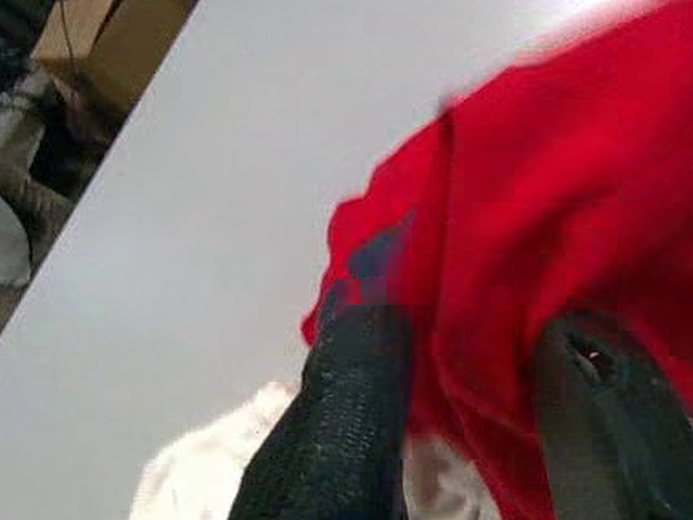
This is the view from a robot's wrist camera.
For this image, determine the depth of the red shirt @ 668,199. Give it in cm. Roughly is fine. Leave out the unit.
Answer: 9
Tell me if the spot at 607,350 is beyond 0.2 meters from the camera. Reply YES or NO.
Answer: NO
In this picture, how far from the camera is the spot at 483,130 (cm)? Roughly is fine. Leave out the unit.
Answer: 10
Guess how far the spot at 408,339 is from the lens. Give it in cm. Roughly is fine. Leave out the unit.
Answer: 8
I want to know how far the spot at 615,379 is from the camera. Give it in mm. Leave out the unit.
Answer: 70
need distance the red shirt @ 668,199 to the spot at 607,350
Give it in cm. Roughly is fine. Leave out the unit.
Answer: 3
